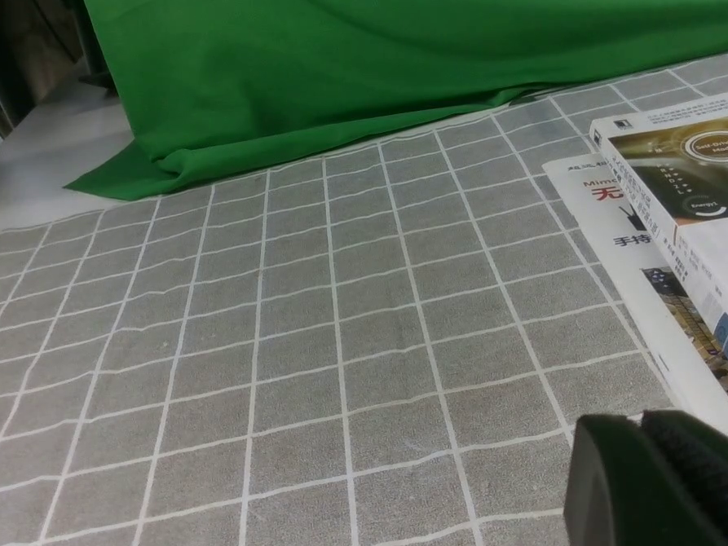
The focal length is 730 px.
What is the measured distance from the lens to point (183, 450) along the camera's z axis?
1.128 ft

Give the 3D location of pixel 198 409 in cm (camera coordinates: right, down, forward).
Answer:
(-8.3, 6.8, 36.6)

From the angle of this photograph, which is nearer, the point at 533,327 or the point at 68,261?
the point at 533,327

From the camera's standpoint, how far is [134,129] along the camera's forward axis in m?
0.618

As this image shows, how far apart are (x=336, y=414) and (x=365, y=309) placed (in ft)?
0.260

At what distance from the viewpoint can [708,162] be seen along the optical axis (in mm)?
371

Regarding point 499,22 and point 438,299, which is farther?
point 499,22

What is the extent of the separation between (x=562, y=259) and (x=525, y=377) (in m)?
0.094

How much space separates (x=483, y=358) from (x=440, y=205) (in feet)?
0.515

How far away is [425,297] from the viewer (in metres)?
0.399

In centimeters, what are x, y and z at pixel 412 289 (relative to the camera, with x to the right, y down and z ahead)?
(2.7, 0.9, 40.8)

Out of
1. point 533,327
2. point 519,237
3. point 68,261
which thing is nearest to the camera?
point 533,327

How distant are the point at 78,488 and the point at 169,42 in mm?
370

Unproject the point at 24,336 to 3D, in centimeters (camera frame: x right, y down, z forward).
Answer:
(-21.5, 4.0, 46.6)

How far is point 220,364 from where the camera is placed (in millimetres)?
393

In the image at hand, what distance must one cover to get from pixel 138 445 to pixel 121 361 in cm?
7.7

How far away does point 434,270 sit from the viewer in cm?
41.7

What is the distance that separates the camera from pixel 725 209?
330 mm

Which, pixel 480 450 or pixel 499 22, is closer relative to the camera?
pixel 480 450

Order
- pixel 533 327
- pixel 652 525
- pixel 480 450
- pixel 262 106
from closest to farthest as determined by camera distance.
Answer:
pixel 652 525 → pixel 480 450 → pixel 533 327 → pixel 262 106

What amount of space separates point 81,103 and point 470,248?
24.46 inches

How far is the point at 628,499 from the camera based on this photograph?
0.305ft

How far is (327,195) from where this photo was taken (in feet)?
1.744
